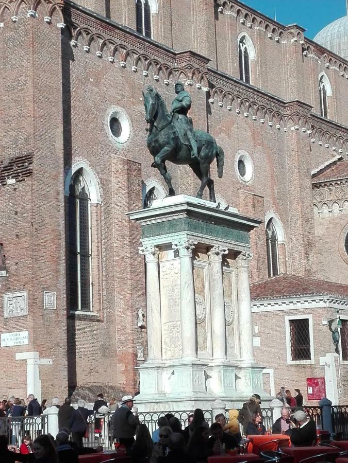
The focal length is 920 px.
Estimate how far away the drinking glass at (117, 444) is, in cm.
1467.2
